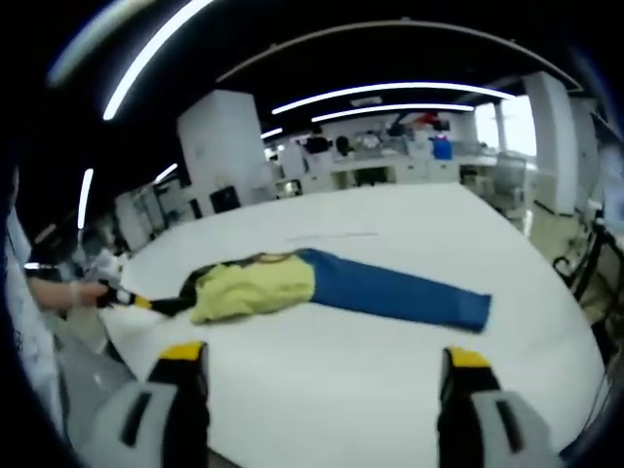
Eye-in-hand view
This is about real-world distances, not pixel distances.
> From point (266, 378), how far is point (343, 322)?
147 mm
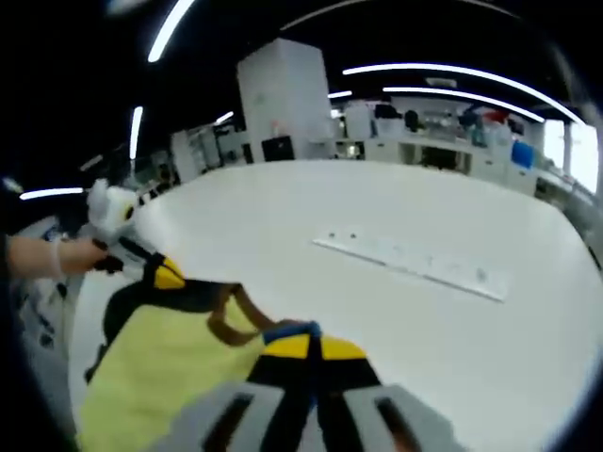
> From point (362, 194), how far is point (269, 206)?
231 mm
